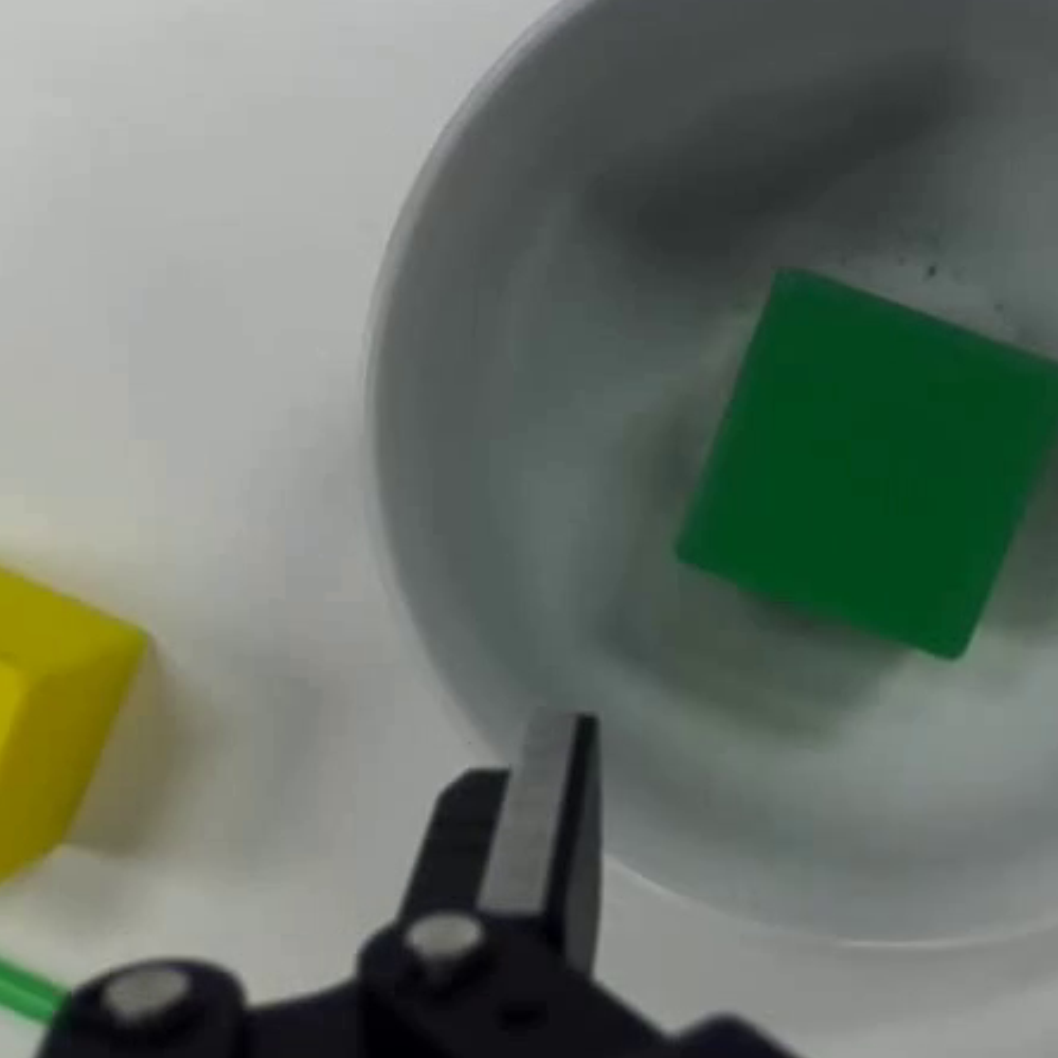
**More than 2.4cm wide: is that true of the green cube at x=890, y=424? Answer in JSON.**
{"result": true}

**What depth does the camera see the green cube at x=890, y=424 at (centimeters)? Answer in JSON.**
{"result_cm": 26.9}

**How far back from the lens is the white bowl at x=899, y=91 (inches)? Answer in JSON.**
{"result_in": 10.7}

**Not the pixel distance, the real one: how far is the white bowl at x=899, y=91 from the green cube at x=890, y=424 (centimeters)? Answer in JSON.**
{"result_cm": 5.3}

